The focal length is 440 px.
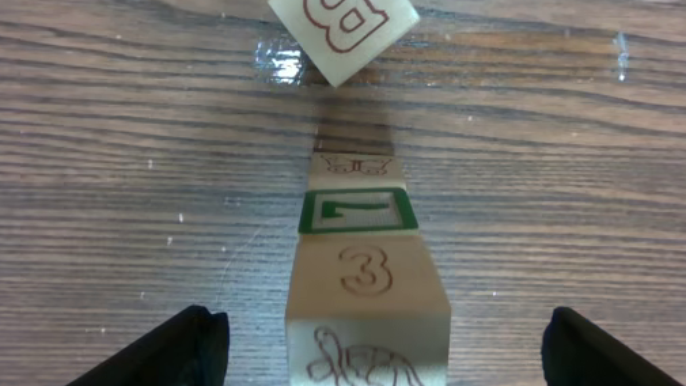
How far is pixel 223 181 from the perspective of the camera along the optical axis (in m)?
0.164

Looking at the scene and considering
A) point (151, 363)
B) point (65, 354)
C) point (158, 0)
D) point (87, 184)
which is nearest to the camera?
point (151, 363)

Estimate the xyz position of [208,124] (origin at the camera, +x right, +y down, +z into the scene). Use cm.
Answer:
(-4.7, -2.4, 15.7)

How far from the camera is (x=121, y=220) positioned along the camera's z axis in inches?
6.67

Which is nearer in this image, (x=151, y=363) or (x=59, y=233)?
(x=151, y=363)

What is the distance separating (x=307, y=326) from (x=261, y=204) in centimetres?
9.4

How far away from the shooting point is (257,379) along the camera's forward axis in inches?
7.80

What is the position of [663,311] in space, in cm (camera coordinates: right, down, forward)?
(14.4, 5.3, 19.0)

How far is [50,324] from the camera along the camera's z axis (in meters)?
0.185

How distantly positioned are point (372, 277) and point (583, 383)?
0.043 m

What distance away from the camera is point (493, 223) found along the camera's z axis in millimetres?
172

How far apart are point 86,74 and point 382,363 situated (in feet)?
0.442

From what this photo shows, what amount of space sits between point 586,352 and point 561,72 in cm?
10.9

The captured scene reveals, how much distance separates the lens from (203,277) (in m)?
0.179

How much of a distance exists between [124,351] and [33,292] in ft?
0.444

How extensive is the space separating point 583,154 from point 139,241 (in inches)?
6.79

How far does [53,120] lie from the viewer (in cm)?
15.5

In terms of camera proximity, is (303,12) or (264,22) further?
(264,22)

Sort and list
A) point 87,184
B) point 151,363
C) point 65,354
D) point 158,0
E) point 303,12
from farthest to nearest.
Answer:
point 65,354 > point 87,184 > point 158,0 > point 303,12 > point 151,363

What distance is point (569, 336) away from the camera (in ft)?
0.272

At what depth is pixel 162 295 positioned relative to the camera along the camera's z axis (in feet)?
0.596

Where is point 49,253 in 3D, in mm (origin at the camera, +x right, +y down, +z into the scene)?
(-111, 23, 174)

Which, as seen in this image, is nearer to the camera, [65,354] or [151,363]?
[151,363]
